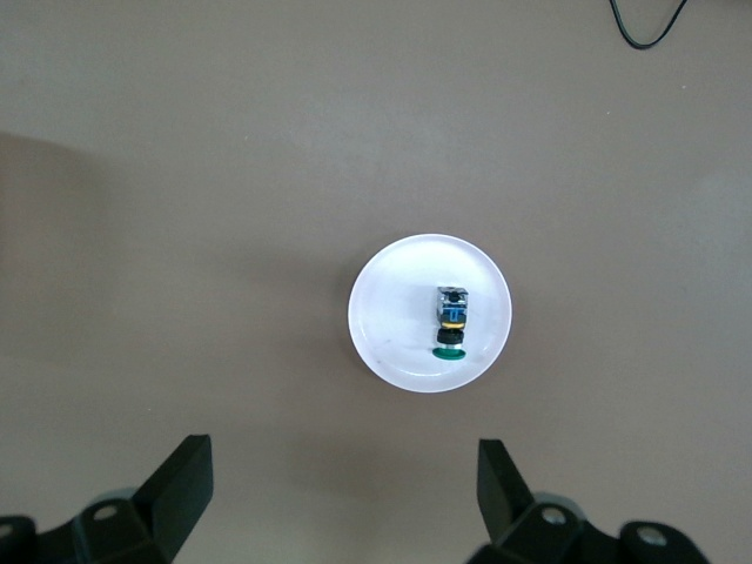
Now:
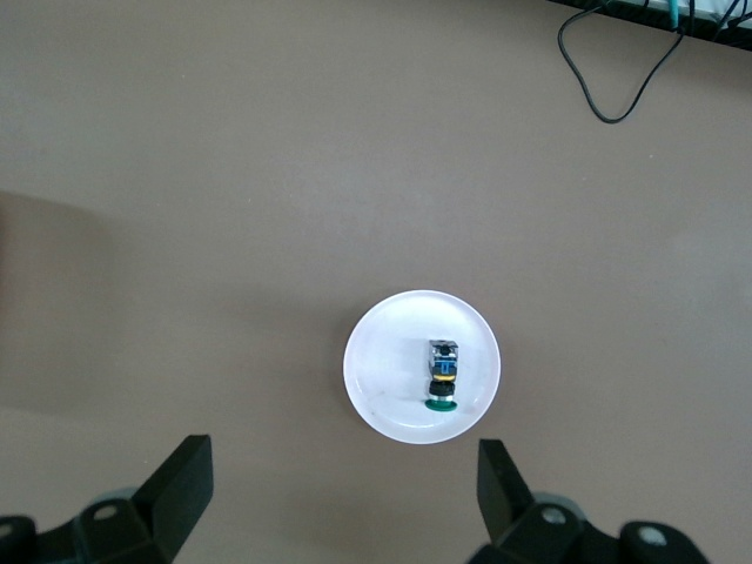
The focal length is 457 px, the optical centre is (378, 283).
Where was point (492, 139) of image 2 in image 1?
[509, 68]
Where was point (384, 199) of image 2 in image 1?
[391, 135]
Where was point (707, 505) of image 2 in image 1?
[717, 454]
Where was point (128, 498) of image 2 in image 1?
on the gripper
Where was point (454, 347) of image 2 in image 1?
[463, 293]
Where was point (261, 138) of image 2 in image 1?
[257, 68]
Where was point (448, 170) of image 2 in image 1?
[460, 104]
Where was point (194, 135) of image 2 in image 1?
[184, 66]
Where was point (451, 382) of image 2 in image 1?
[460, 330]
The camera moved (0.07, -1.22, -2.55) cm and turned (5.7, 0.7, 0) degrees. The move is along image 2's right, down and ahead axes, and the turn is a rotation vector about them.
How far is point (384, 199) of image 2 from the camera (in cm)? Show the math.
Same point in image 1: (391, 135)
Lens distortion: small
With the camera's turn undone = (391, 135) rotated by (-5.7, -0.7, 0) degrees = (385, 184)
Parallax in y = 184 − 199 = -15 px
Pixels from centre = 184 − 283 = -99 px
Depth = (focal length × move down − pixels from centre × move ahead) / parallax = (457 × (-1.22) − (-99) × (-2.55)) / (-15) = (-557.54 − 252.45) / (-15) = -809.99 / (-15) = 54.0 cm
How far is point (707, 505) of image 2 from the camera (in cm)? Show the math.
Same point in image 1: (717, 454)
Lens distortion: small
With the camera's turn undone = (717, 454) rotated by (-5.7, -0.7, 0) degrees = (723, 506)
Parallax in x = 723 − 707 = 16 px
Pixels from centre = 723 − 378 = 345 px
Depth = (focal length × move right − pixels from centre × move ahead) / parallax = (457 × 0.07 − 345 × (-2.55)) / 16 = (31.99 − (-879.75)) / 16 = 911.74 / 16 = 57.0 cm
